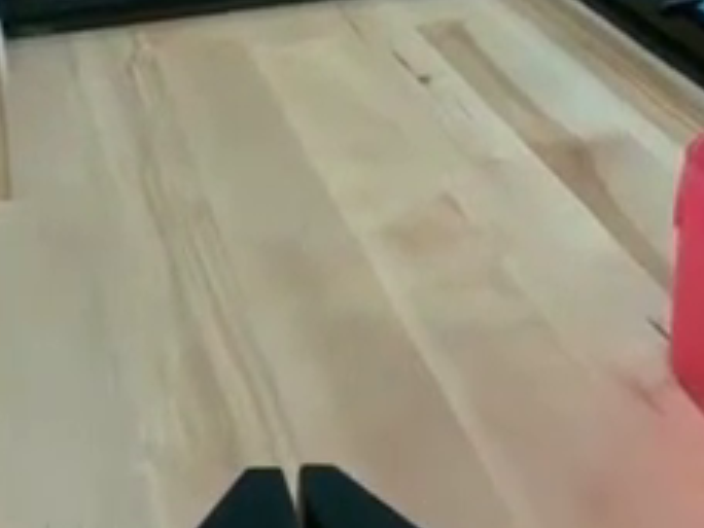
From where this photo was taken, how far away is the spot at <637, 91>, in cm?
Approximately 47.6 cm.

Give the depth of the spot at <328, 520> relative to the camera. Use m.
Around 0.088 m.

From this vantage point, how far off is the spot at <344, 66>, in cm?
I'd estimate 50.0 cm.

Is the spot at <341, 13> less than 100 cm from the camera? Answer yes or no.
Yes.

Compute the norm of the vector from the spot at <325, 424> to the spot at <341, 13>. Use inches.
approx 12.6 in

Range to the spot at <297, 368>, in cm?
Close to 31.0 cm.

